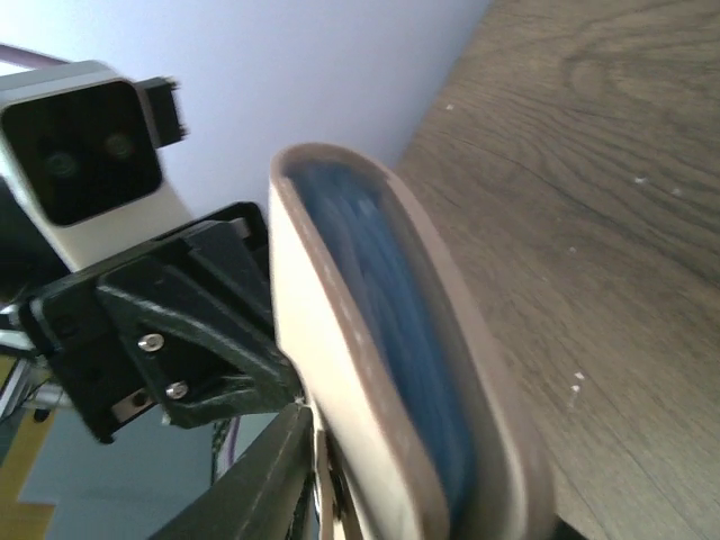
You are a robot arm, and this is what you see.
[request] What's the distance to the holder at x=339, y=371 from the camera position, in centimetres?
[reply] ~7.0 centimetres
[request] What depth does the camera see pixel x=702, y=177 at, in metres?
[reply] ~0.257 metres
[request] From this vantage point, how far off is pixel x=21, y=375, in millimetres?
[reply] ~744 millimetres
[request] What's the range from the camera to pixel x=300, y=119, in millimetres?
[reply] ~627 millimetres
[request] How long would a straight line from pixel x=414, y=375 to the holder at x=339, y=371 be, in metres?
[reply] ~0.012 metres
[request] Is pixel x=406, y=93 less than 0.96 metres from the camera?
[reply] Yes
